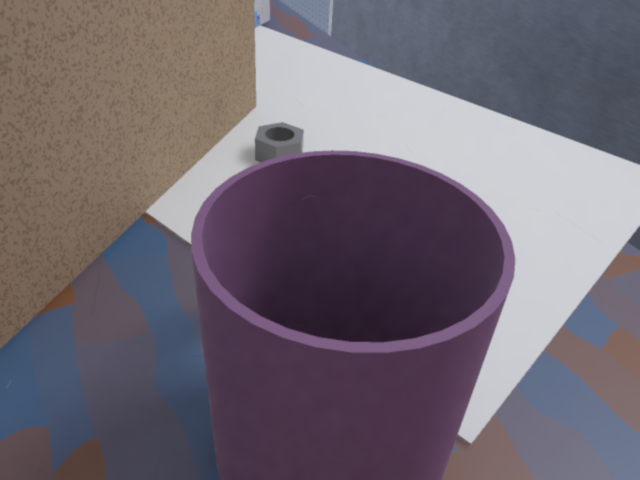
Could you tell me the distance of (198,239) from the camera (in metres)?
0.15

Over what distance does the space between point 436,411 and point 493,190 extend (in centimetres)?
25.6

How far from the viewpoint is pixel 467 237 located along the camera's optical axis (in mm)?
182

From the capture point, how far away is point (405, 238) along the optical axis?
8.16 inches

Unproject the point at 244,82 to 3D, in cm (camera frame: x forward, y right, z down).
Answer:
(42.6, -5.7, -11.9)

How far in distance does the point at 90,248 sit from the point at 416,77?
2.861 ft

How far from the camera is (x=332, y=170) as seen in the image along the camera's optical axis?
0.647 ft

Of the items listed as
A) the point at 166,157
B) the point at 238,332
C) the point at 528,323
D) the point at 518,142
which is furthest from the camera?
the point at 518,142

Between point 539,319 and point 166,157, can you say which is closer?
point 539,319

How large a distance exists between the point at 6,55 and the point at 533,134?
37.0cm

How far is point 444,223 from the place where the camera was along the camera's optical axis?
0.19m

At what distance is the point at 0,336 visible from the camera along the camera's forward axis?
0.25 meters

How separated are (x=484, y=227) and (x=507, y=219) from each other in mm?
192

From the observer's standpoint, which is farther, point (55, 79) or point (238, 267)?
point (55, 79)

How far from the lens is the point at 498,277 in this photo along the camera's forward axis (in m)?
0.16

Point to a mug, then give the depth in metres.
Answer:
(348, 283), 0.230 metres

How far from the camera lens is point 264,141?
37.9 cm

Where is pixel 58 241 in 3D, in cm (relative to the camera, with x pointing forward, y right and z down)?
(27.1, -12.6, 0.1)
